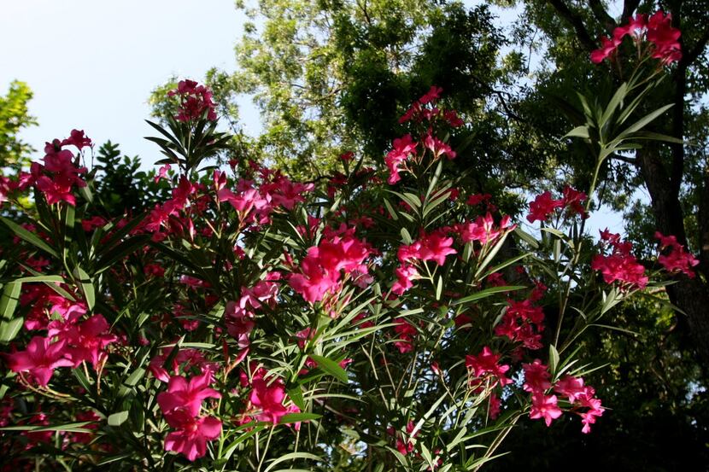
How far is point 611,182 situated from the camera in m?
7.41

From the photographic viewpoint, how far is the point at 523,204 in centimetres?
578

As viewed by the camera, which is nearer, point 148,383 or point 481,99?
point 148,383

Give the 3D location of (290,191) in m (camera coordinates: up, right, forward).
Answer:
(0.14, -0.21, 1.79)

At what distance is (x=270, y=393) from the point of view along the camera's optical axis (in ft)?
3.87

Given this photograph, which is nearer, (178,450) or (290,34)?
(178,450)

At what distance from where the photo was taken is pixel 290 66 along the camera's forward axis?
1049 cm

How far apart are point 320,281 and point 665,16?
4.57 feet

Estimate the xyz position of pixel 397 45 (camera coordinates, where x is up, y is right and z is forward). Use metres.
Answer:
(2.71, 0.61, 7.97)

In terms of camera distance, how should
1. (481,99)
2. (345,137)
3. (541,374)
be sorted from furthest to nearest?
(345,137), (481,99), (541,374)

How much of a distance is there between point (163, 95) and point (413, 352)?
8.56 meters

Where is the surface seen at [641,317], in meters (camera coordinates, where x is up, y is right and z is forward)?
(-0.88, 3.07, 5.99)

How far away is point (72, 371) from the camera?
1.24 m

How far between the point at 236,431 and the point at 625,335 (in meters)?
5.59

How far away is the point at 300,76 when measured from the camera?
10.5m

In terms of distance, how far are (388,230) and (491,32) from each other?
482 centimetres

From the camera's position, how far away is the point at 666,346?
5805 mm

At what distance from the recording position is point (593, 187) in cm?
171

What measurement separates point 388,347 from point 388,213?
592 millimetres

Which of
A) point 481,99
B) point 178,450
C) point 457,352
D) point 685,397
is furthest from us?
point 481,99

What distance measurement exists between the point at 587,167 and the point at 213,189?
4.11m

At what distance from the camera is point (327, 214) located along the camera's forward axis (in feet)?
6.71
